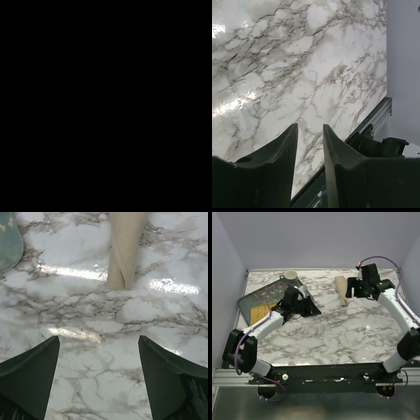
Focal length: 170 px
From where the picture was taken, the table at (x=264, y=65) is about 0.263 meters away.
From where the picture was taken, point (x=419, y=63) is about 0.625 meters away.
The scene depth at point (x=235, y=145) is 0.246 meters.
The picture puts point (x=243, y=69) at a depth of 0.239 meters.
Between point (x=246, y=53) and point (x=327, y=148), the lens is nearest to point (x=327, y=148).
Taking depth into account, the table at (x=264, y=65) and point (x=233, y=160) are 0.150 meters apart.
